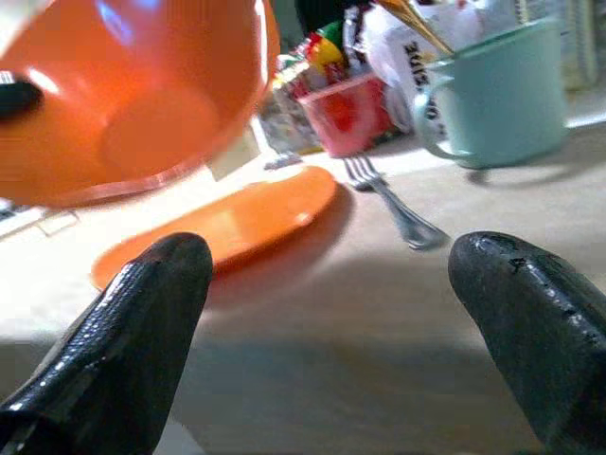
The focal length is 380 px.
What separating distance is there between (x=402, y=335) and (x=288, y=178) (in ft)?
0.875

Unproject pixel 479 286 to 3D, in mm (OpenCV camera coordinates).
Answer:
(41, 15, 89)

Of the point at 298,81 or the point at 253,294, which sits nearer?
the point at 253,294

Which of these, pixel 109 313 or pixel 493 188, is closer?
pixel 109 313

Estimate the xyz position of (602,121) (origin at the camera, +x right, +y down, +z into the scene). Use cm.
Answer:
(20.7, -6.8, 26.2)

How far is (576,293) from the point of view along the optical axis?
0.064m

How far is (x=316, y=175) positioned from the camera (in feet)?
1.183

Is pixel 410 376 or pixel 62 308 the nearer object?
pixel 410 376

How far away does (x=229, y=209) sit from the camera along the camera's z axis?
0.377 metres

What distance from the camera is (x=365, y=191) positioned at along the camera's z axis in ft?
1.019

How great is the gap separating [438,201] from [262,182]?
0.726ft

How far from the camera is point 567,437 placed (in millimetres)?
63

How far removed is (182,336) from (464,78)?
236 mm

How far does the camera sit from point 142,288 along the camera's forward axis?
0.069 metres

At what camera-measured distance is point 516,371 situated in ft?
0.254

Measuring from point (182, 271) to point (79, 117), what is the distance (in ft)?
0.761

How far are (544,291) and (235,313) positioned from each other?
159mm

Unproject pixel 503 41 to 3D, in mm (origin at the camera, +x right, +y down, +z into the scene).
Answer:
(119, -106, 225)

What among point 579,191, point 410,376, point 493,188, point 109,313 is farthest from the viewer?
point 493,188

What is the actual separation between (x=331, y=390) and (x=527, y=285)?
107 millimetres

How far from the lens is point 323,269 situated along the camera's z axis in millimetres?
211

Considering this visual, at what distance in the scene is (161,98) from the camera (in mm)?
266

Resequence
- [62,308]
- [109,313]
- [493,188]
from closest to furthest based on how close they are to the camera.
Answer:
[109,313]
[493,188]
[62,308]
